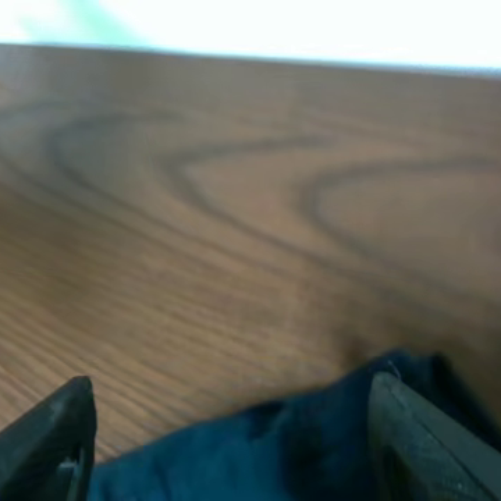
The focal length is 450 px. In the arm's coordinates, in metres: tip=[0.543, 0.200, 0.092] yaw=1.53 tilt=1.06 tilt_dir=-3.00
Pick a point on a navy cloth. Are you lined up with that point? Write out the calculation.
Navy cloth: at (280, 452)
Going straight down, the gripper lands at: (288, 464)
Offset right in the image ≈ -0.002 m
Offset up in the image ≈ 0.003 m
Image right, in the arm's axes = (cos(yaw), sin(yaw)) = (cos(1.53), sin(1.53)) = (0.041, 0.999)
Image up, in the arm's axes = (-sin(yaw), cos(yaw)) = (-0.999, 0.041)
Move = offset right × image right + offset up × image up = -0.002 × (0.041, 0.999) + 0.003 × (-0.999, 0.041) = (-0.003, -0.002) m
New position = tip + move = (0.543, 0.200) + (-0.003, -0.002) = (0.540, 0.198) m
Distance to move = √((-0.003)² + (-0.002)²) = 0.004 m
Lined up (within 0.02 m)? 0.004 < 0.02, so yes
